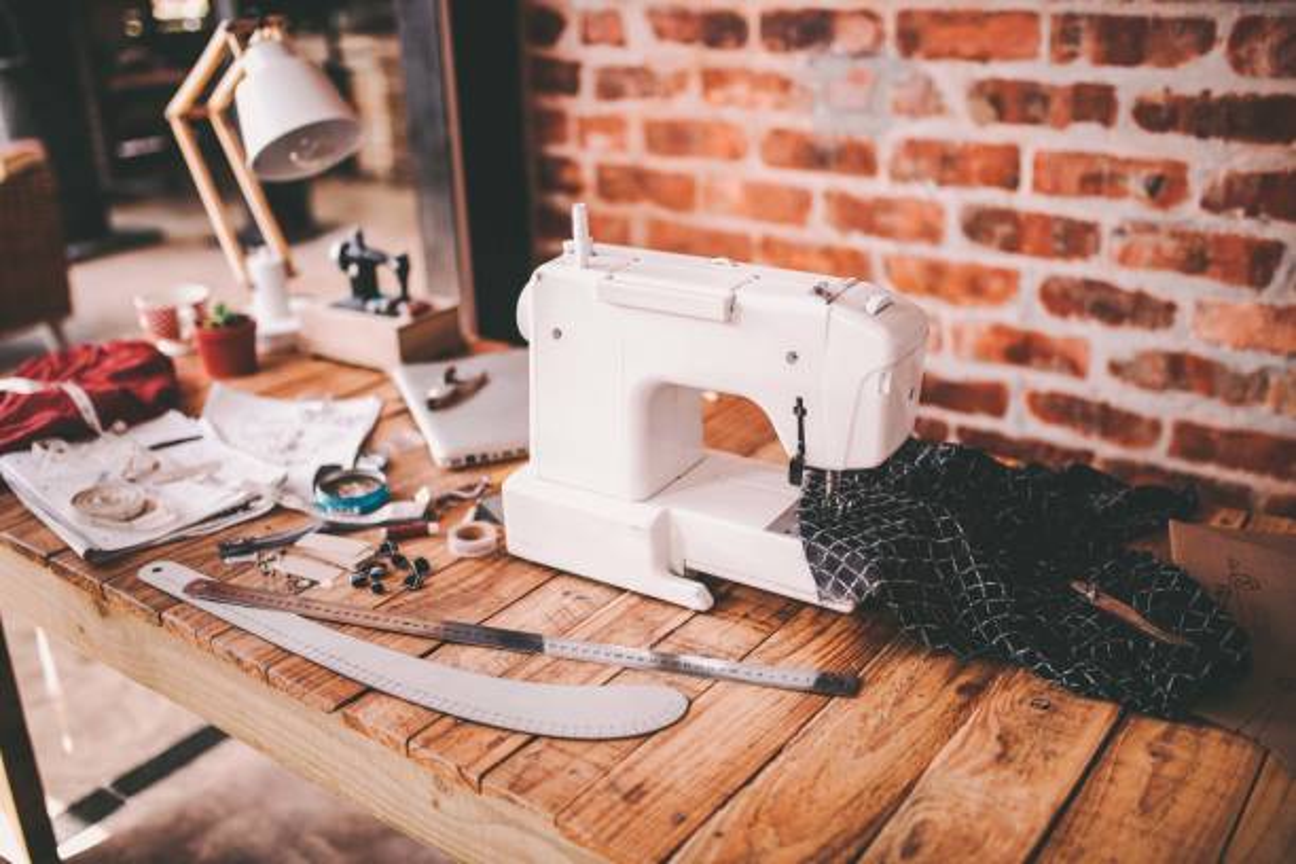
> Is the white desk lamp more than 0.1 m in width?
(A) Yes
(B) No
A
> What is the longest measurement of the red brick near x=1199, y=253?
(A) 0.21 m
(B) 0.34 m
A
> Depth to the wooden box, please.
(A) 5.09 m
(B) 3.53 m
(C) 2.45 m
C
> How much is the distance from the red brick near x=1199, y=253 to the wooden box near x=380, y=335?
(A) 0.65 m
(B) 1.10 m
B
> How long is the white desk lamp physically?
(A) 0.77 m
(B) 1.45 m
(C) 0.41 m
C
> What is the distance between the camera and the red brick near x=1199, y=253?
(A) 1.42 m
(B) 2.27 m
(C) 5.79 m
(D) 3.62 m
B
